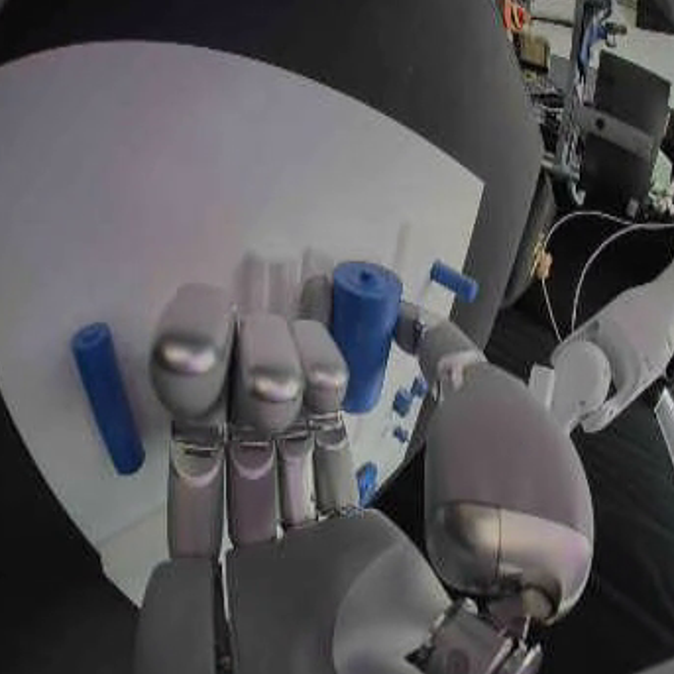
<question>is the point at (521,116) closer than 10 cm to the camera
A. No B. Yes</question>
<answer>A</answer>
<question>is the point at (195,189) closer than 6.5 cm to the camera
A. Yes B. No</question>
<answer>B</answer>
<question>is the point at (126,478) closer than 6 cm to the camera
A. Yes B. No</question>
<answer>B</answer>
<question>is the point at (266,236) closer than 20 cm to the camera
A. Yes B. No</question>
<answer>A</answer>
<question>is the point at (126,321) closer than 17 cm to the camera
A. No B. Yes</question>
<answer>B</answer>
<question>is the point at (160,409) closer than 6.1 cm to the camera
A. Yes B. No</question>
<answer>B</answer>
